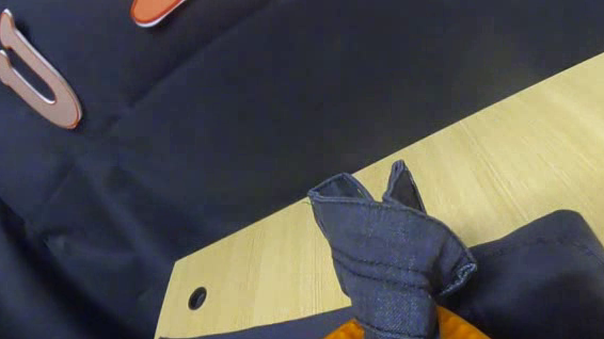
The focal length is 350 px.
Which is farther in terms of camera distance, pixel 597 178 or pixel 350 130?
pixel 350 130

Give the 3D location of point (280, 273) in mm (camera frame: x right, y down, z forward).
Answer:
(-36, 162, 459)

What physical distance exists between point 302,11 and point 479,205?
33.6 centimetres

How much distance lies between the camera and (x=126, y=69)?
46.3cm

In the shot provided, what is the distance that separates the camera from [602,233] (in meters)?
0.21

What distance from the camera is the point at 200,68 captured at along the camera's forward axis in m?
0.45

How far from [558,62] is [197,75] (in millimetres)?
540

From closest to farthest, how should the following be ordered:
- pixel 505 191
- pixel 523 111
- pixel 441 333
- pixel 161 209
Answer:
pixel 441 333 → pixel 505 191 → pixel 523 111 → pixel 161 209

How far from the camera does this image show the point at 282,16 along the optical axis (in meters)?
0.39

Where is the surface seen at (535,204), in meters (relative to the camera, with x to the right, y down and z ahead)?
(0.228, 0.041, 0.280)

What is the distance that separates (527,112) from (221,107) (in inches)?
17.28

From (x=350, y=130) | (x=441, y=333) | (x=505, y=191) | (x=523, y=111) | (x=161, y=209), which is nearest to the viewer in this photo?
(x=441, y=333)

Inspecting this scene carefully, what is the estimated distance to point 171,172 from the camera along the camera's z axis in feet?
2.02

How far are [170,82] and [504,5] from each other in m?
0.48

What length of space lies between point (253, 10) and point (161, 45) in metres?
0.15

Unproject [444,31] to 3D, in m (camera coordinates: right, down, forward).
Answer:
(0.176, -0.209, 0.385)

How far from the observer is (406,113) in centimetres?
48.1

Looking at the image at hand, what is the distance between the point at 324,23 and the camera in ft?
1.30

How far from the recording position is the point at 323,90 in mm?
464

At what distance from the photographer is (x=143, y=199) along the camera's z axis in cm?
68.2

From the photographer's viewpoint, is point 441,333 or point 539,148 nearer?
point 441,333

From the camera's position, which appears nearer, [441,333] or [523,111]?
[441,333]

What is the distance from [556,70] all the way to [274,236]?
54.0cm
